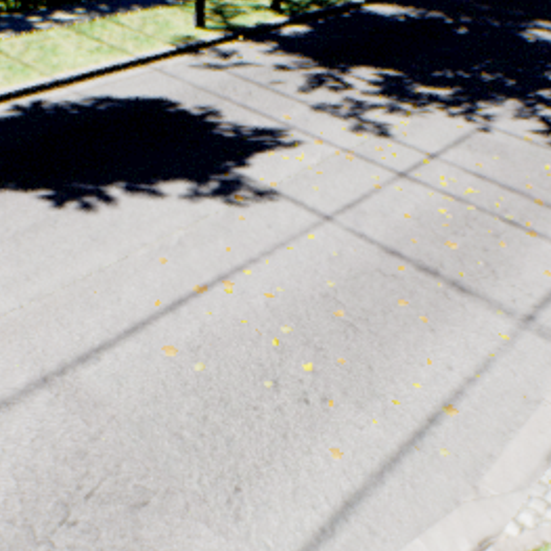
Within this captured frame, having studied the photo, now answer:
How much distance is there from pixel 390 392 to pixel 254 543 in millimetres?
2042

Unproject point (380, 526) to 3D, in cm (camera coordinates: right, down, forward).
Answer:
(79, 190, 489)

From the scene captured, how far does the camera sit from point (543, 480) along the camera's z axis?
5430mm

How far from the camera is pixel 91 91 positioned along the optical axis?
11061 millimetres

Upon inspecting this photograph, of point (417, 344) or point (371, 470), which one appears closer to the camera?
point (371, 470)

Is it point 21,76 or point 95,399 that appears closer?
point 95,399

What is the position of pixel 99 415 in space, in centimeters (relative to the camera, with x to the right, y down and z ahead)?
(-148, 120, 550)

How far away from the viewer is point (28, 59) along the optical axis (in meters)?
11.6

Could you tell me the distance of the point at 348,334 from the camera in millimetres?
6708

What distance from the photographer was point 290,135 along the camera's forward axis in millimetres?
10443

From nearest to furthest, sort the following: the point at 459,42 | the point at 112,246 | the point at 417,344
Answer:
the point at 417,344
the point at 112,246
the point at 459,42

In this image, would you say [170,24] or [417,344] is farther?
[170,24]

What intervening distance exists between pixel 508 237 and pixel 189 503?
5565mm

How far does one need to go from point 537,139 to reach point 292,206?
498cm

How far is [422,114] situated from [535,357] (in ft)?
19.9

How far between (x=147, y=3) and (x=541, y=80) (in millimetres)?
8269

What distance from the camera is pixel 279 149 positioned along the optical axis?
393 inches

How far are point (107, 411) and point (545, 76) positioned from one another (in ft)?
39.0

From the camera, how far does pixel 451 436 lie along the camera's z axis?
5.72m

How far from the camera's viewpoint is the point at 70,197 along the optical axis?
8284 mm

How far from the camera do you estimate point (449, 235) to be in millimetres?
8480

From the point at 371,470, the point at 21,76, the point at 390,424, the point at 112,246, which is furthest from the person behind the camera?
the point at 21,76

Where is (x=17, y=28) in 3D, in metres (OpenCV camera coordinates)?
(-4.78, -4.50, 12.79)
